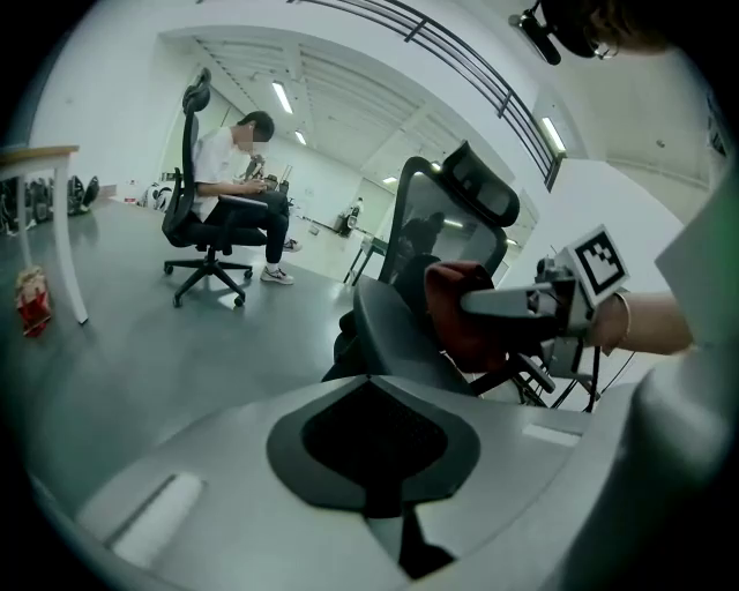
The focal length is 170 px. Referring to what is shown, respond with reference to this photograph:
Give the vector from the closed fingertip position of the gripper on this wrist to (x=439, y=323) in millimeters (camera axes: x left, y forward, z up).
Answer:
(-79, 93, 14)

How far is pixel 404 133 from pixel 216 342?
3764 mm

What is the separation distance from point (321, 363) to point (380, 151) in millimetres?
4589

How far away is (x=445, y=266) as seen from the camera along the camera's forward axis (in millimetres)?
190

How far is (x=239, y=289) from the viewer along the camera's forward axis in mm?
916

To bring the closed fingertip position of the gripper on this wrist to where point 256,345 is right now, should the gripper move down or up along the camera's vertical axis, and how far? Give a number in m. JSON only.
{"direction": "down", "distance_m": 0.228}

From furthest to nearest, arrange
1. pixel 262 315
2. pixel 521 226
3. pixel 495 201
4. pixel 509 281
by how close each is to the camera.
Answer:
pixel 521 226, pixel 509 281, pixel 262 315, pixel 495 201

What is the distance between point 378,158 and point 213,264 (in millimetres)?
4713

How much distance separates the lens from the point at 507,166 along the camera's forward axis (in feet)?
5.202

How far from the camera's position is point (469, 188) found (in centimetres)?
46.1

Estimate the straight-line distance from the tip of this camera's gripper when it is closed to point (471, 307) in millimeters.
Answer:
127

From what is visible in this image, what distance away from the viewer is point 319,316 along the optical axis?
4.135ft

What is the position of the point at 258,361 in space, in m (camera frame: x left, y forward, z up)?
(0.528, 0.721, -0.338)

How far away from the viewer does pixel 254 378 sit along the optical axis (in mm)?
648

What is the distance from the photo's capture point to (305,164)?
16.643 ft

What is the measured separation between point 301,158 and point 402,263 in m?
6.797

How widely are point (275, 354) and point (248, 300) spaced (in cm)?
46.6

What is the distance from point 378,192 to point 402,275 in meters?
6.397

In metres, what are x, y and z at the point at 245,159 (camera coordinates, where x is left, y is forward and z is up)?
(3.085, 3.202, 3.315)

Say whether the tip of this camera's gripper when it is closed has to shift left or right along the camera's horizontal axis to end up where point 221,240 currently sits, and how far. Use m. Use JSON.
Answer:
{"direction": "left", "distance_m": 0.732}

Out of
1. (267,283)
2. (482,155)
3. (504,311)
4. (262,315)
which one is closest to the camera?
(504,311)

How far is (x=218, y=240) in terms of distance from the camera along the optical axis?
683 mm

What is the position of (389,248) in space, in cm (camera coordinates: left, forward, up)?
(-5.6, 44.3, 11.2)

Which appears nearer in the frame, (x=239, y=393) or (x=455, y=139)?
(x=239, y=393)

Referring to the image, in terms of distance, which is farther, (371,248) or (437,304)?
(371,248)

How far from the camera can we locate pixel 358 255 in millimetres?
2326

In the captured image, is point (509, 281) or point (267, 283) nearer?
point (267, 283)
